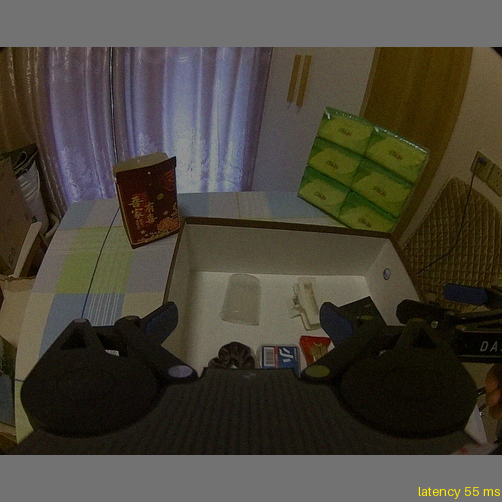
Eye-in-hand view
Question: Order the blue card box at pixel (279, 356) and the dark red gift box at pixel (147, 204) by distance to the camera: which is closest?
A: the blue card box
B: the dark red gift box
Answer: A

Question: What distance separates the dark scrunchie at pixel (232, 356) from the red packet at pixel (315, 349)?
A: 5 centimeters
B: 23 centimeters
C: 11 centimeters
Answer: C

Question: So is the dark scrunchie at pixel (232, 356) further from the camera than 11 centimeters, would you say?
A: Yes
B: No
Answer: A

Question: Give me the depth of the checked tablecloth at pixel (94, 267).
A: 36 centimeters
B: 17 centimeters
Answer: A

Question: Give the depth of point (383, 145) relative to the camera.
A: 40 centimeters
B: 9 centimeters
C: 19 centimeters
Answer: A

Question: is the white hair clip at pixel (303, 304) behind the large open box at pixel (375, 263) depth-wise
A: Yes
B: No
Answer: B

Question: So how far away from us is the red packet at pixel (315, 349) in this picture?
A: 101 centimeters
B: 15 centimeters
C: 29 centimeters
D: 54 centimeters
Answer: C

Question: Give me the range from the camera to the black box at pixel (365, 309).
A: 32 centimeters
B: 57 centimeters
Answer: A

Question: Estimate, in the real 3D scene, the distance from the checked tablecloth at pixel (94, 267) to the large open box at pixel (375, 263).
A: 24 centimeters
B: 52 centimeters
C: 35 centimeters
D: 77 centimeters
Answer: B

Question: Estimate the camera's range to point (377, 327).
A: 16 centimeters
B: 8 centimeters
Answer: B

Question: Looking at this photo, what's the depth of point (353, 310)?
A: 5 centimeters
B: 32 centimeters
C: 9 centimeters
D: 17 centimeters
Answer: B

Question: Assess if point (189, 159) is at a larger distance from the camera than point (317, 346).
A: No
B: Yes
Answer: B

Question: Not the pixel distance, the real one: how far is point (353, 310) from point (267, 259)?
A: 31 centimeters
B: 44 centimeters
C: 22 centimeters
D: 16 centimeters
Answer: D

